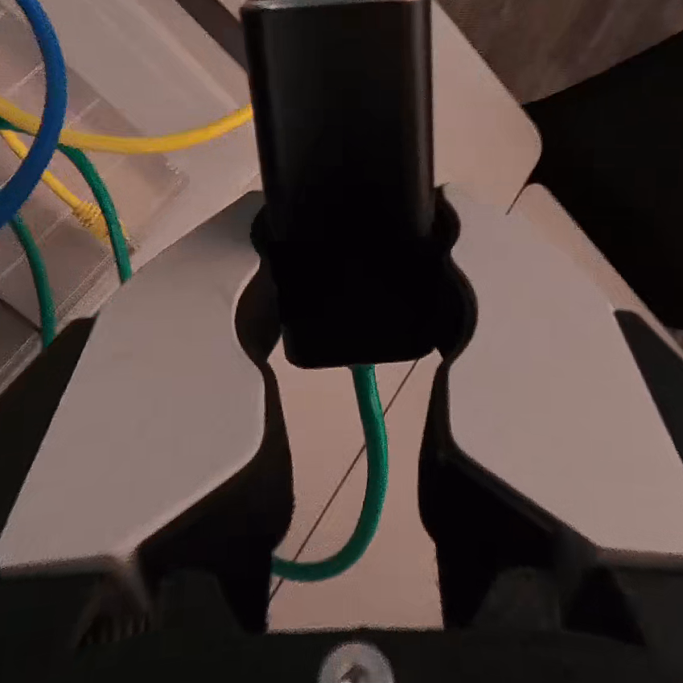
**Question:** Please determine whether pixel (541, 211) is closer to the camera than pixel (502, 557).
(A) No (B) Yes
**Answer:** (A) No

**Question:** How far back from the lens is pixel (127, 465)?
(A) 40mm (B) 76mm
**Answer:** (B) 76mm

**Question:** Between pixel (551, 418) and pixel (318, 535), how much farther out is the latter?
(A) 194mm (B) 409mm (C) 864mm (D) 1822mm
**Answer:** (B) 409mm

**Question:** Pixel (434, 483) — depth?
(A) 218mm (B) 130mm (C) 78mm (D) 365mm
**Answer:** (C) 78mm

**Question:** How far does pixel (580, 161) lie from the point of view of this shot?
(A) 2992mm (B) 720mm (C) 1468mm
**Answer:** (B) 720mm

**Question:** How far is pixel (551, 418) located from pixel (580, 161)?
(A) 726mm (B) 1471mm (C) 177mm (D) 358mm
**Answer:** (A) 726mm

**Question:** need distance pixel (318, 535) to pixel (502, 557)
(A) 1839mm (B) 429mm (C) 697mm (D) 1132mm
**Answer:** (B) 429mm

